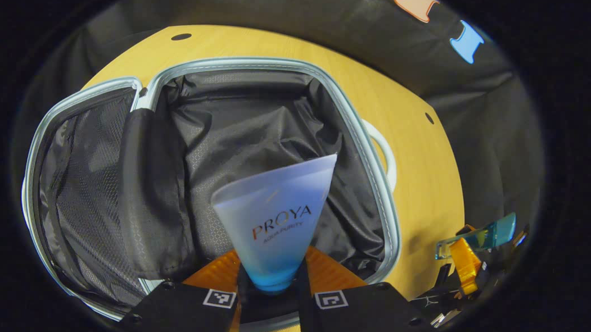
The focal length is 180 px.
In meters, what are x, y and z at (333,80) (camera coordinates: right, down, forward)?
(0.056, -0.138, 0.227)

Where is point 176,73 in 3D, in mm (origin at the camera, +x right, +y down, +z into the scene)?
(-131, -124, 147)

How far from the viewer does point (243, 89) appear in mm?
206

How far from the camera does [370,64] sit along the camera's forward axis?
47.6cm

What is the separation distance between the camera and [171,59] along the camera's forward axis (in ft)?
0.754

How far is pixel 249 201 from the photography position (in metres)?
0.062

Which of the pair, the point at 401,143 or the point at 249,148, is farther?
the point at 401,143

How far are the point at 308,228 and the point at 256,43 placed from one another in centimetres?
45.6

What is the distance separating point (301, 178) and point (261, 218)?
2.4 cm

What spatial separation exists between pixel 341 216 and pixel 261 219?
16.2 centimetres

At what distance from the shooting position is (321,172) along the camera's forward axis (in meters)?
0.075

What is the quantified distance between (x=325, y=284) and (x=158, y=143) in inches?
6.64

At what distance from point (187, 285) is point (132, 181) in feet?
0.287

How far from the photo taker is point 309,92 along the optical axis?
25.1 cm

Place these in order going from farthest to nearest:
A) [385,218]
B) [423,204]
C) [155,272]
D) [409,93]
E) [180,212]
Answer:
[409,93], [423,204], [385,218], [180,212], [155,272]

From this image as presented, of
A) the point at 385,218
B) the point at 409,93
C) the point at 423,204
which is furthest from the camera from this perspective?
the point at 409,93

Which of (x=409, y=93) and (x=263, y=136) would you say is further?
(x=409, y=93)

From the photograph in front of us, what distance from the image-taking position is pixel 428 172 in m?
0.371

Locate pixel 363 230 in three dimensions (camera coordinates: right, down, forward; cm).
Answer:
(8.1, 8.3, 18.6)

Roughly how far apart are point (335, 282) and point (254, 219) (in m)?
0.062

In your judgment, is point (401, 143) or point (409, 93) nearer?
point (401, 143)

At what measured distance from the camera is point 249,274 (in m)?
0.089

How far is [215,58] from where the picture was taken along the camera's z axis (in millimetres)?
161
